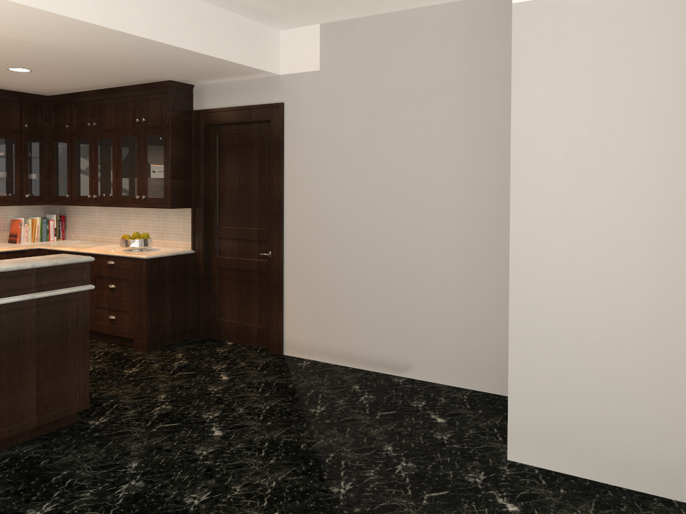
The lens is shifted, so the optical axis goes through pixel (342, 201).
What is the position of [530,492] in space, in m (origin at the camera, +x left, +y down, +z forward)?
(-0.96, 1.49, 3.02)

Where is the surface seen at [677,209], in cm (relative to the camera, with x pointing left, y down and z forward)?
(-165, 4, 292)

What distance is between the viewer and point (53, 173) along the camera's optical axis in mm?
6768

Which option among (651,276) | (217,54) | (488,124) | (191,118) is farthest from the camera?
(191,118)

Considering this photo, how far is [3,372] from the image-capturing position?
3.40m

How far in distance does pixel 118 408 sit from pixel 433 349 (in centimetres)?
238

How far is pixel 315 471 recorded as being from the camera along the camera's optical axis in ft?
10.6

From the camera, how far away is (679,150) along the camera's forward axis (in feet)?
9.55

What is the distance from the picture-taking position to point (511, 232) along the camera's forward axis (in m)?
3.34

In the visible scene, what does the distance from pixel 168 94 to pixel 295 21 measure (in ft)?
5.02

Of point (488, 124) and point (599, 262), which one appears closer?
point (599, 262)

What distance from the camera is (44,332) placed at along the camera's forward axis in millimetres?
3616

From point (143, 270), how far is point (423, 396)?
2844 mm

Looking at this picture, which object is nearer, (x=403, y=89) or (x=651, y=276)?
(x=651, y=276)

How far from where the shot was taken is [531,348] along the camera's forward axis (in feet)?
10.8

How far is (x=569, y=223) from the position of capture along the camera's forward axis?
10.4 feet

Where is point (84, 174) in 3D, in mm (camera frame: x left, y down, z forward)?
(2828, -294, 6477)

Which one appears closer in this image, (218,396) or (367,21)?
(218,396)

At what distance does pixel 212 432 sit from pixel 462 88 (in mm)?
3024

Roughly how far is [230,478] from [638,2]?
3.25 m

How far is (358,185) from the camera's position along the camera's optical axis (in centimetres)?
504

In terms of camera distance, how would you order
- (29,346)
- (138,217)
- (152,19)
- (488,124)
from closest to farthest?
(29,346) < (152,19) < (488,124) < (138,217)

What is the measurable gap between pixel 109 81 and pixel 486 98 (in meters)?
3.69
